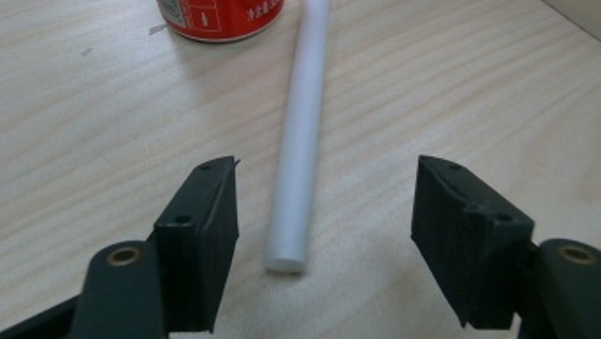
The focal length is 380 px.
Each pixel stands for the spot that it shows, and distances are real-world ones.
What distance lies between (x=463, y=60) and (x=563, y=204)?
0.069m

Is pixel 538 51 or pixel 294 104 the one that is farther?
pixel 538 51

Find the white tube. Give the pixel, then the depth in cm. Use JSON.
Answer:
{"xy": [303, 125], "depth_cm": 13.5}

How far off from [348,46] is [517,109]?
72 mm

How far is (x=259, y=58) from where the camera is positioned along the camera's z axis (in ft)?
0.524

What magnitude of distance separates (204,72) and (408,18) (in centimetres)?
9.6

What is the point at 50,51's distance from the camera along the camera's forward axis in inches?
6.36

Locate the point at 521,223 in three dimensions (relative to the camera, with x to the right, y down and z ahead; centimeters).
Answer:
(3.9, 1.0, 6.7)

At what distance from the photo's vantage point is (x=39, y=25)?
17.0 centimetres

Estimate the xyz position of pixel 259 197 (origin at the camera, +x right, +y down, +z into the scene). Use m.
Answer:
(-0.014, 0.009, 0.128)

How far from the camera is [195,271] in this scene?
71mm

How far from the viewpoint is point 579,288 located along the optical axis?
5.7 cm

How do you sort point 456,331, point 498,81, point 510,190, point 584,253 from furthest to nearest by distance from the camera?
point 498,81 → point 510,190 → point 456,331 → point 584,253

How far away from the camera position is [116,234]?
121 mm

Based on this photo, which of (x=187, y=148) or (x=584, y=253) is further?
(x=187, y=148)

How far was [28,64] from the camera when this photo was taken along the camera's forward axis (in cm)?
15.8

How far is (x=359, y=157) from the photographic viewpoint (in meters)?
0.136

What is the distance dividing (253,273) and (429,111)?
8.9 cm
